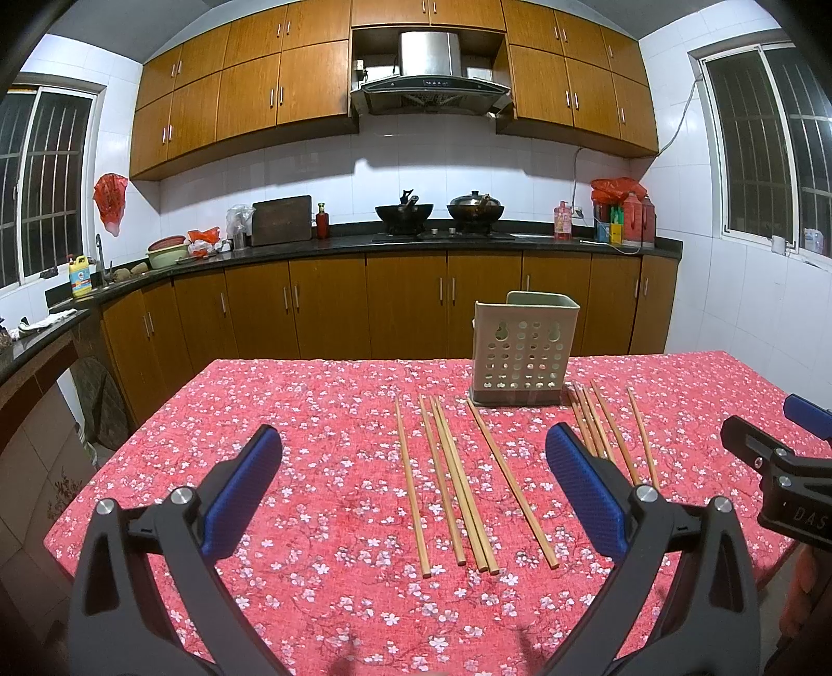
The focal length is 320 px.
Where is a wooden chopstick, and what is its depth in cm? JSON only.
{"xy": [403, 440], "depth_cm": 34.7}
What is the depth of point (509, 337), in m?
0.372
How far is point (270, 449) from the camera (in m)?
0.100
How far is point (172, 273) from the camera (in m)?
1.349
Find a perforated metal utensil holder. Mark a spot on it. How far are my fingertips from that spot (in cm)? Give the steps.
Where the fingertips would meet: pixel (414, 422), depth ≈ 13.1 cm
Perforated metal utensil holder: pixel (524, 336), depth ≈ 37.0 cm
Ahead = object depth - fingertip depth = 37.0 - 13.1 = 23.9 cm
Right of the fingertips ≈ 13.2 cm
Down from the fingertips ≈ -3.8 cm
Straight-line distance = √(ahead² + right² + down²) = √(23.9² + 13.2² + (-3.8)²) = 27.6 cm
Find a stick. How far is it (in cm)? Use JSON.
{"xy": [437, 463], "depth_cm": 30.6}
